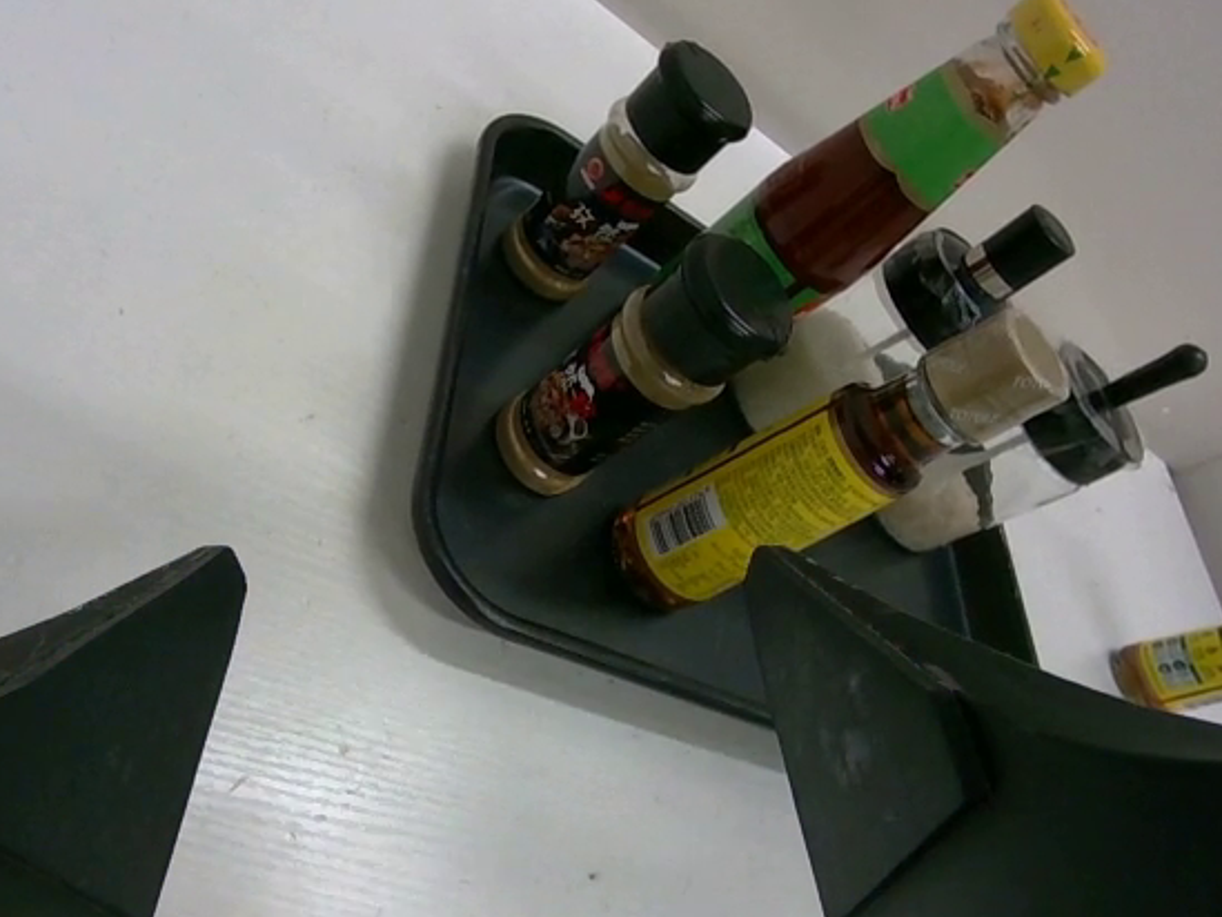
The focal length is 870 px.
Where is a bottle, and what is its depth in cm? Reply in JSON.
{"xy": [691, 107], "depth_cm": 28.8}
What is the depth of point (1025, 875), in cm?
6.9
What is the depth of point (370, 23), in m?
0.38
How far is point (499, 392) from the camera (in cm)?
32.5
